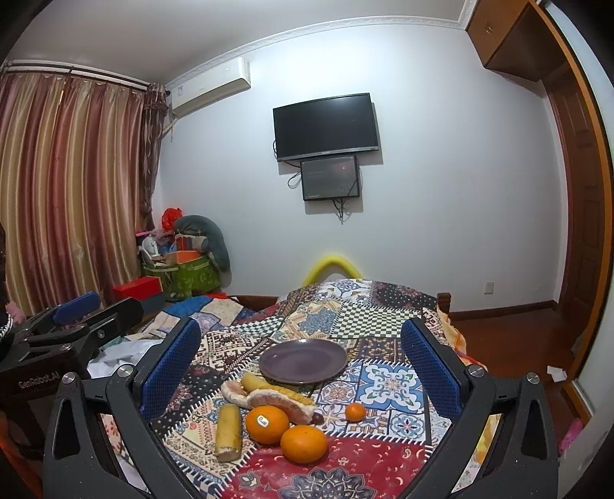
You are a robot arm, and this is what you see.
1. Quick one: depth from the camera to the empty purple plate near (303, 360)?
I'd estimate 50.1 cm.
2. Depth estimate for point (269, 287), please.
The depth is 192.7 cm.
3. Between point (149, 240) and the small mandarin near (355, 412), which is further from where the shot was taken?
The more distant is point (149, 240).
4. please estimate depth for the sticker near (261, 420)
It's 27.2 cm away.
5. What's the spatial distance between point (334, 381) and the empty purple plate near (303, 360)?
About 10.5 cm, straight-line.
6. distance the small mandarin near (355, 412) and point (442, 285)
Around 154.3 cm.
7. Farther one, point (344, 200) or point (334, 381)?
It's point (344, 200).
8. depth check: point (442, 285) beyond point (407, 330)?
Yes
